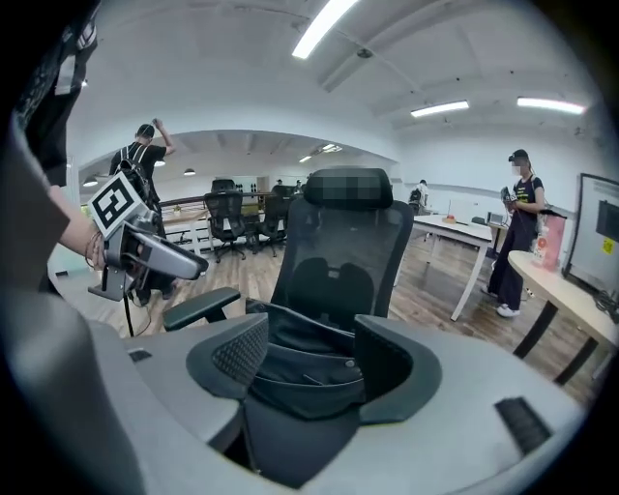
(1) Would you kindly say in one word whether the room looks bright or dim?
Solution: Bright
(2) What's the depth to the bag at (308, 371) (metres)?
Solution: 0.25 meters
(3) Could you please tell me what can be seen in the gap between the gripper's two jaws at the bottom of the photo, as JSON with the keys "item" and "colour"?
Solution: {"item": "soft, bag-like object with a zip", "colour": "black"}
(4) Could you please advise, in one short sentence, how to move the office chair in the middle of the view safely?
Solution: Please push it slowly and steadily by its frame, making sure nobody is in the way.
(5) What is the Euclidean distance between the bag at (308, 371) and the spot at pixel (371, 247) (metres)?
Solution: 0.44 meters
